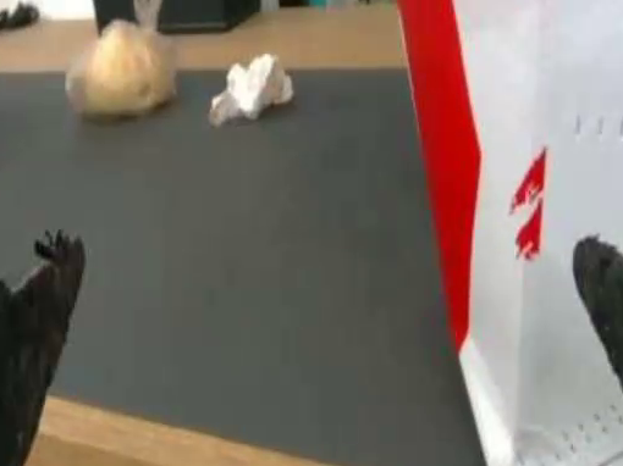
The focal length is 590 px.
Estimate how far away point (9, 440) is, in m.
0.090
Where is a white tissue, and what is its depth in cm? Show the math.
Location: (257, 86)
Endpoints: (211, 110), (284, 70)
Apparent span = sqrt((284 - 211)^2 + (110 - 70)^2) = 83 px
Real span: about 6.3 cm
Distance = focal length * real span / apparent span = 590 * 6.3 / 83 = 44.8 cm
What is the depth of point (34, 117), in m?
0.533
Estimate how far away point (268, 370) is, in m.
0.252
